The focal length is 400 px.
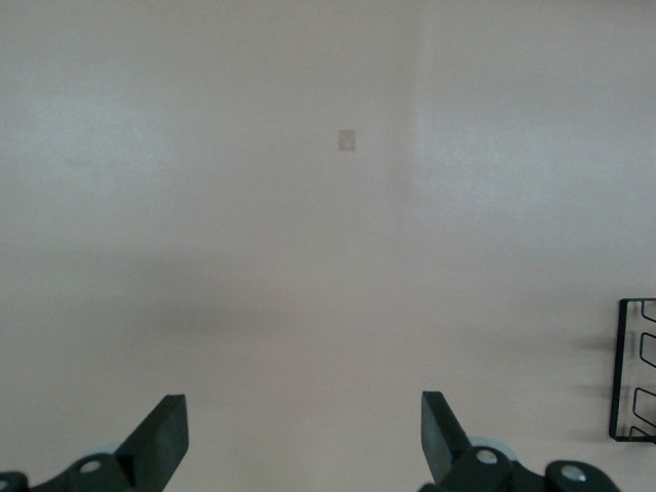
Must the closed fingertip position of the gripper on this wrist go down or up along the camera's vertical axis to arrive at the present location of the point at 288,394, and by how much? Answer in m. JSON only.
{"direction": "down", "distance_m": 0.158}

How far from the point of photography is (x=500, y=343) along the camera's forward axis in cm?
60.4

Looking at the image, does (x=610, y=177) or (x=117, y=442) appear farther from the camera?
(x=117, y=442)

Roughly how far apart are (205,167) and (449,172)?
1.152 ft

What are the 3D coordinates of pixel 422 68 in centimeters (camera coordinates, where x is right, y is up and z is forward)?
(12.9, 25.6, 55.5)

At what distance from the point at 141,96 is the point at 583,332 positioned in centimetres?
73.9

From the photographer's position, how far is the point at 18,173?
0.566m

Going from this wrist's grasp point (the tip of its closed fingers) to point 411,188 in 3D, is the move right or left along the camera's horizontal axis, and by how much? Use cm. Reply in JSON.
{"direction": "right", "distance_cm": 12.6}

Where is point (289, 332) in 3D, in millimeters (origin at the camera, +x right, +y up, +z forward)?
(-63, -123, 598)

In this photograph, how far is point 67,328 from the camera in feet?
1.946

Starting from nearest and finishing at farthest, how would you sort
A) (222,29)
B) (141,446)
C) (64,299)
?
(141,446) < (222,29) < (64,299)

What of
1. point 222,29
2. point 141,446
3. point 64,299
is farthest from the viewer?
point 64,299

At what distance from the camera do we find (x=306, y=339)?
0.599m

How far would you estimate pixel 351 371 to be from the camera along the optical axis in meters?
0.606

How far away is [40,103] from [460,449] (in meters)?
0.682

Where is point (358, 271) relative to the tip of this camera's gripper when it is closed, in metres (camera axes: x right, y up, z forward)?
(0.050, 0.032, 0.424)

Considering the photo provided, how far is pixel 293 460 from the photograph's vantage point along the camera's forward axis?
621mm

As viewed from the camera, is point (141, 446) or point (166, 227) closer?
point (141, 446)

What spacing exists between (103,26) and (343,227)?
1.424 ft

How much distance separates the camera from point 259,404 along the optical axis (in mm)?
610

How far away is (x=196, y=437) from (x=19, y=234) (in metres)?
0.401

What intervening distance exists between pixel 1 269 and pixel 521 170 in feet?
2.545

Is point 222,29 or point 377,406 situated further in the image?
point 377,406

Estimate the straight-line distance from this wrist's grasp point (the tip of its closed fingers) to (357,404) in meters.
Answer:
0.483

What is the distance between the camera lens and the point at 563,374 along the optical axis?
0.611 m

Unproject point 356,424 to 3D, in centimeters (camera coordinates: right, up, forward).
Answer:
(3.9, -27.1, 61.5)

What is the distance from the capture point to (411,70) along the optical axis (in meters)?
0.555
